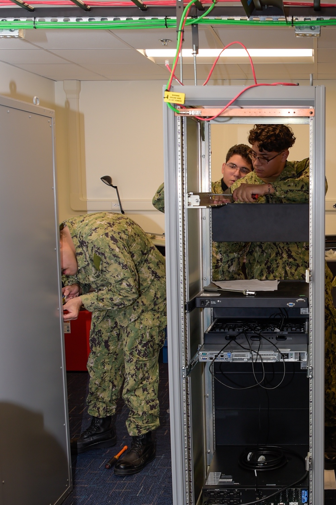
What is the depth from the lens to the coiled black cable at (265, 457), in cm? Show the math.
Edges: (238, 461), (287, 458)
Physical span parallel to the image plane ~ 20.5 cm
Span in the image = sqrt((287 - 238)**2 + (461 - 458)**2) = 49 px
Focal length ~ 480 px
Depth = focal length * physical span / span in the image = 480 * 20.5 / 49 = 200.8 cm
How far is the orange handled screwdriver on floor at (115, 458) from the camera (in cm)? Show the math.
Edges: (105, 468), (128, 447)
Physical span parallel to the image plane ~ 15.9 cm
Span in the image = sqrt((128 - 105)**2 + (468 - 447)**2) = 31 px
Depth = focal length * physical span / span in the image = 480 * 15.9 / 31 = 246.2 cm
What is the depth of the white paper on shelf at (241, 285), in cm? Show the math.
Edges: (215, 285), (279, 283)
Physical span parallel to the image plane ~ 25.4 cm
Span in the image = sqrt((279 - 215)**2 + (285 - 283)**2) = 64 px
Depth = focal length * physical span / span in the image = 480 * 25.4 / 64 = 190.5 cm
